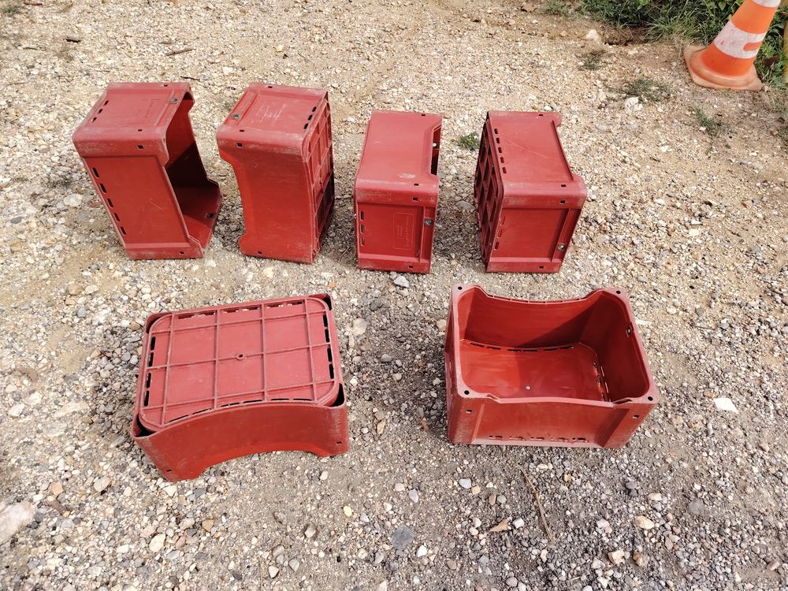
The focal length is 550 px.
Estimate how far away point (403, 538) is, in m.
1.488
